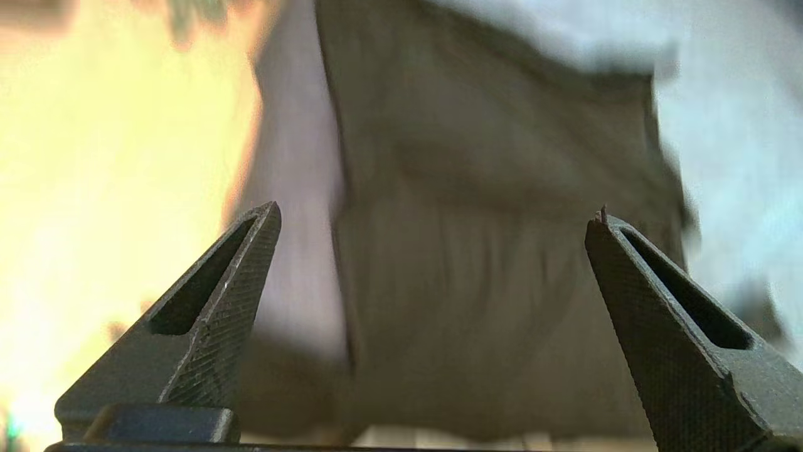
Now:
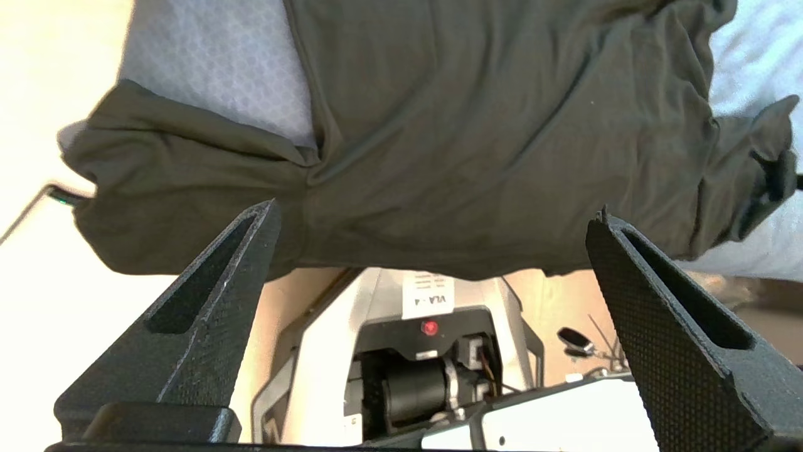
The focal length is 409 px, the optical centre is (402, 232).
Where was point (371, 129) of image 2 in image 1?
[397, 326]
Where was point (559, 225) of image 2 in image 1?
[563, 403]
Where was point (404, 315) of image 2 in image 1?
out of view
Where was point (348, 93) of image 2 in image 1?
[381, 300]
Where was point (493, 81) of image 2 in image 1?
[497, 285]
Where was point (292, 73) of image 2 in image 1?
[340, 285]
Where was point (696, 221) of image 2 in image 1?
hidden
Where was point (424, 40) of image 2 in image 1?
[442, 257]
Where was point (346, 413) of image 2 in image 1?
out of view
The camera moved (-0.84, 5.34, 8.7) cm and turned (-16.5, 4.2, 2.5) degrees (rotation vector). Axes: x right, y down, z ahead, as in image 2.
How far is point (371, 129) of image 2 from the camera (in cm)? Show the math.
Same point in image 1: (397, 326)
Lens distortion: small
With the camera's turn undone = (397, 326) rotated by (16.5, -4.2, -2.5) degrees = (369, 207)
Parallax in y = 207 - 129 = 78 px
Pixels from centre = 207 - 232 = -25 px
Depth = (focal length * move down - pixels from centre * move ahead) / parallax = (409 * 5.34 - (-25) * 8.7) / 78 = (2184.06 - (-217.5)) / 78 = 2401.56 / 78 = 30.8 cm
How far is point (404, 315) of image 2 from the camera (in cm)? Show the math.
Same point in image 1: out of view, so can't triangulate
Depth by eye: about 69.9 cm
